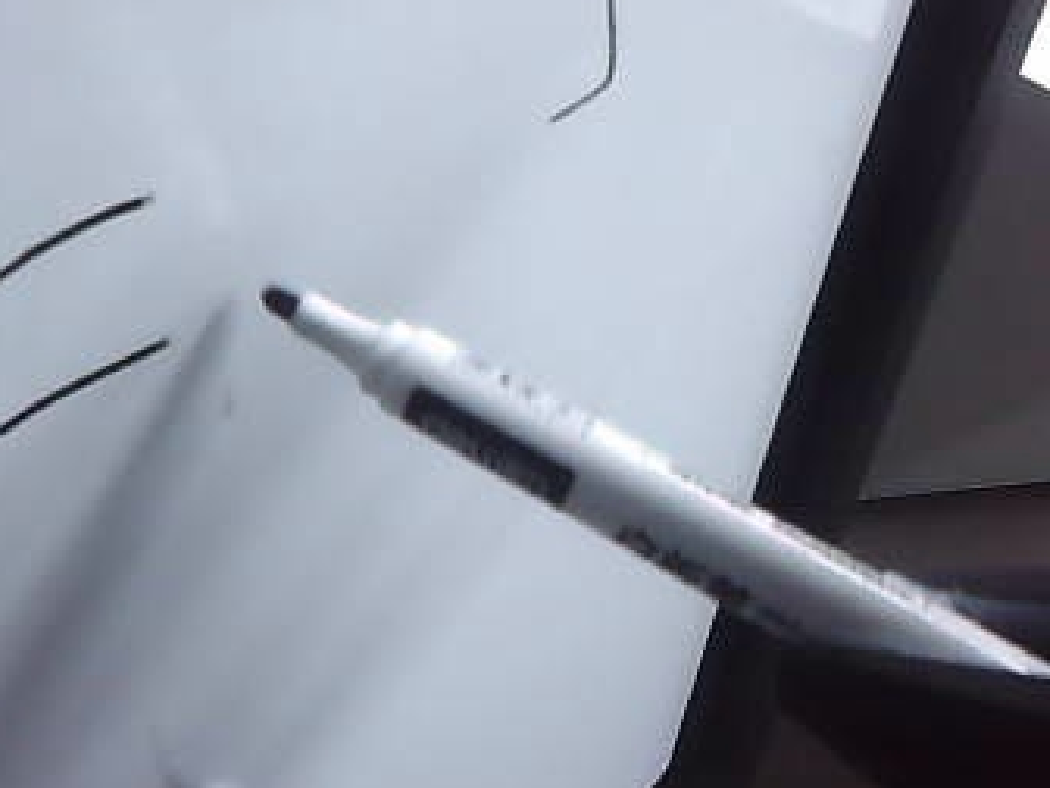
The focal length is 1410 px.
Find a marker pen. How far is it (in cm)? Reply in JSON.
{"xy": [573, 458], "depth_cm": 20.9}
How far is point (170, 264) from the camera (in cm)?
22.3
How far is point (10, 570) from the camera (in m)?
0.235
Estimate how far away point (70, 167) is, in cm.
20.1
